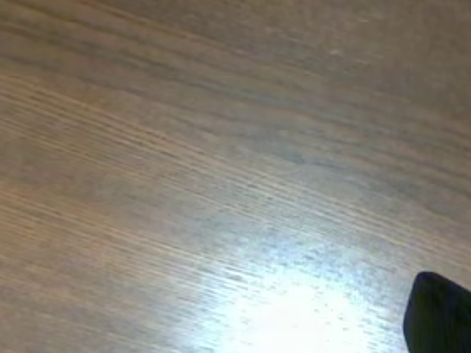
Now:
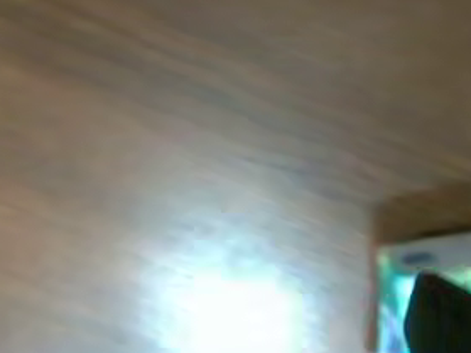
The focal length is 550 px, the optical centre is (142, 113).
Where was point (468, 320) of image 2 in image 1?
on the gripper
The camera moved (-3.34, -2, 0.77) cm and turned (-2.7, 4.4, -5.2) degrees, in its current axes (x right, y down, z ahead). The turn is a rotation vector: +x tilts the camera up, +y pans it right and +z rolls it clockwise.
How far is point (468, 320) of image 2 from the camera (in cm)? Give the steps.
Match in image 1: it moves with the camera, so can't triangulate
Depth by eye ≈ 7.8 cm
